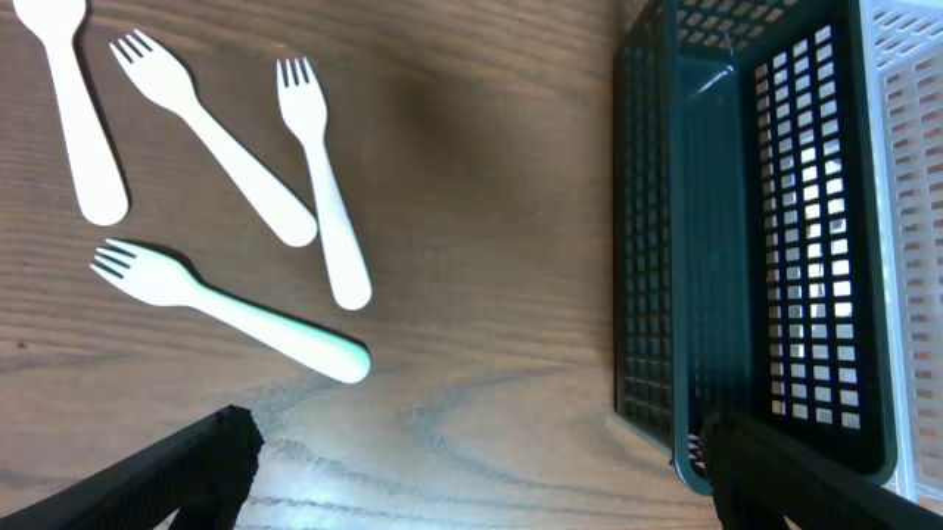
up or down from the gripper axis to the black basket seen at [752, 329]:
down
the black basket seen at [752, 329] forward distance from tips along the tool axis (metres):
0.20
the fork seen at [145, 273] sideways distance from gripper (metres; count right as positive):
-0.18
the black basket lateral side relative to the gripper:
right
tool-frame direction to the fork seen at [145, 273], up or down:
down
